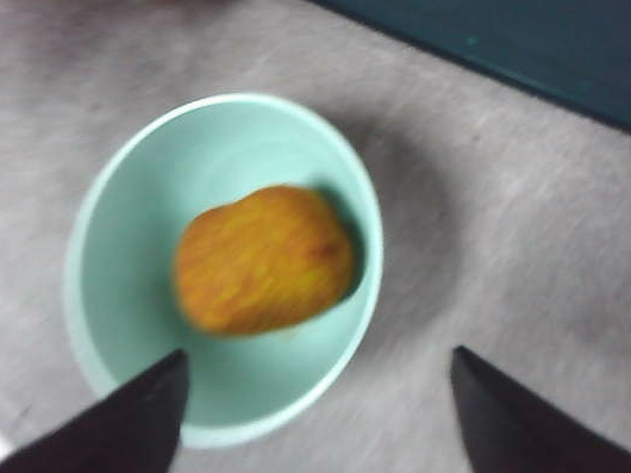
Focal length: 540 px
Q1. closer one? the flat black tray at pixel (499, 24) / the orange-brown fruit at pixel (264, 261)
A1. That would be the orange-brown fruit.

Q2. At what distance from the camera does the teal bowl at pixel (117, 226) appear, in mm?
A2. Around 218 mm.

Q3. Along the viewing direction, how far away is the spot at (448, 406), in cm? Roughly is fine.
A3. 21 cm or so.

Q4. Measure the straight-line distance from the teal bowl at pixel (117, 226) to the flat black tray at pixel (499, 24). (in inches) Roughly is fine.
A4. Best guess: 7 in.

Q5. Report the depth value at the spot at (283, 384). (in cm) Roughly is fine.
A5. The camera is 21 cm from the spot at (283, 384).

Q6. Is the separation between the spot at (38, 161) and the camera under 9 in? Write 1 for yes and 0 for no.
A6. 0

